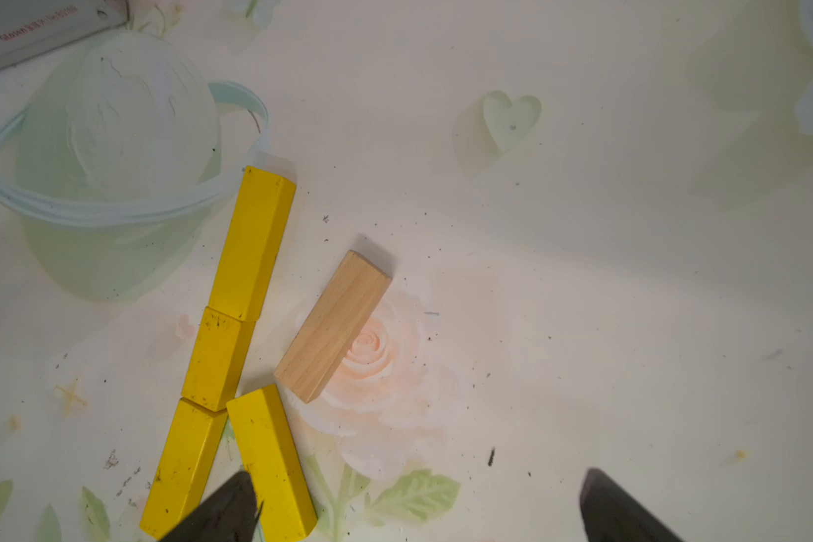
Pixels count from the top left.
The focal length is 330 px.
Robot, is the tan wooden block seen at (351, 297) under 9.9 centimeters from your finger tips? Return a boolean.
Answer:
False
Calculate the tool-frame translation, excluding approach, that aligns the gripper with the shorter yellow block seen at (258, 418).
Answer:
10.3 centimeters left and 7.5 centimeters down
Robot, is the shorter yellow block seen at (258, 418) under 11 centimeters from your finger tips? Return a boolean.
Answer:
False
